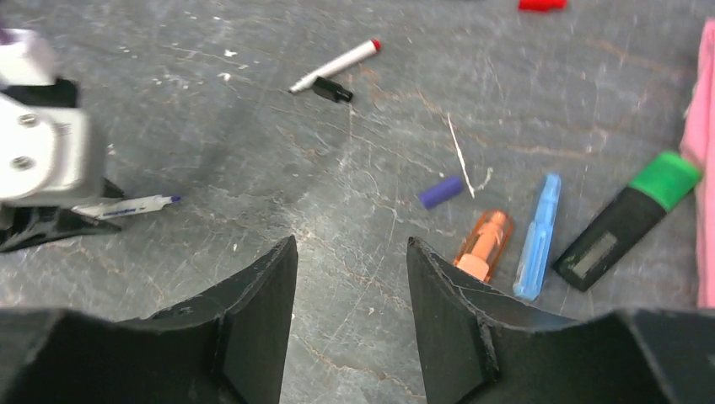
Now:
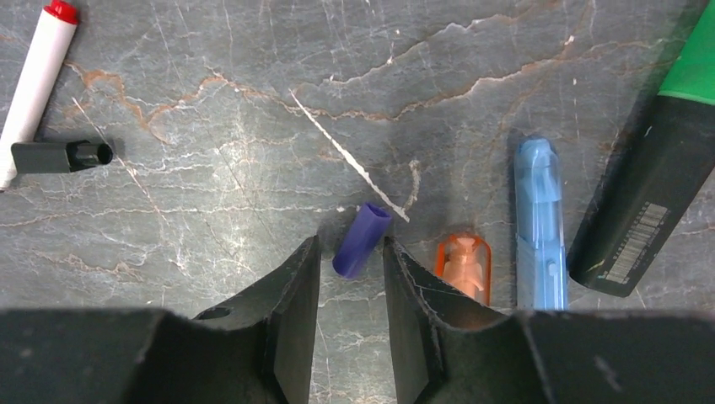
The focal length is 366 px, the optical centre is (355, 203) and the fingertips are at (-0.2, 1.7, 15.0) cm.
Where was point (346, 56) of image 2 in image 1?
[481, 111]
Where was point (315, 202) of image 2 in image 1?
[431, 165]
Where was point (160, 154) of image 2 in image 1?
[371, 111]
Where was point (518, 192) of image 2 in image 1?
[539, 199]
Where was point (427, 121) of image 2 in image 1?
[505, 153]
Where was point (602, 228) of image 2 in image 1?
[578, 242]
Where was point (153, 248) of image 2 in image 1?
[333, 149]
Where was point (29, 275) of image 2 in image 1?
[263, 134]
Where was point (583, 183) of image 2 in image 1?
[576, 221]
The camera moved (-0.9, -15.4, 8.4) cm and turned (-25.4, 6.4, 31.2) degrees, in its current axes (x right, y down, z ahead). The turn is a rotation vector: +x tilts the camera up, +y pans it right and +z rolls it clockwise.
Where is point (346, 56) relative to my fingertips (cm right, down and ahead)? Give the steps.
In image 1: (481, 111)
Lens distortion: small
With the camera's turn undone = (481, 111) rotated by (25.4, -6.4, -31.2) degrees = (334, -146)
Parallax in y = -146 - 56 = -202 px
Pixels from centre = -146 - 203 = -349 px
Depth = (focal length * move down - pixels from centre * move ahead) / parallax = (366 * (-15.4) - (-349) * 8.4) / (-202) = (-5636.4 - (-2931.6)) / (-202) = -2704.8 / (-202) = 13.4 cm
Right of the camera = (x - centre x) * depth / focal length = (346 - 355) * 13.4 / 366 = -0.3 cm
Down from the camera = (y - centre y) * depth / focal length = (56 - 203) * 13.4 / 366 = -5.4 cm
Offset = (right, down, depth) - fingertips = (-0.3, -5.4, 13.4) - (-0.2, 1.7, 15.0) = (-0.1, -7.1, -1.6) cm
Between the fingers? no
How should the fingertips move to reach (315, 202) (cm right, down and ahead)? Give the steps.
In image 1: (431, 165)
Lens distortion: small
With the camera's turn undone = (431, 165) rotated by (25.4, -6.4, -31.2) degrees = (316, -40)
Parallax in y = -40 - 202 = -242 px
Pixels from centre = -40 - 203 = -243 px
Depth = (focal length * move down - pixels from centre * move ahead) / parallax = (366 * (-15.4) - (-243) * 8.4) / (-242) = (-5636.4 - (-2041.2)) / (-242) = -3595.2 / (-242) = 14.9 cm
Right of the camera = (x - centre x) * depth / focal length = (315 - 355) * 14.9 / 366 = -1.6 cm
Down from the camera = (y - centre y) * depth / focal length = (202 - 203) * 14.9 / 366 = 0.0 cm
Offset = (right, down, depth) - fingertips = (-1.6, 0.0, 14.9) - (-0.2, 1.7, 15.0) = (-1.4, -1.7, -0.1) cm
Between the fingers? maybe
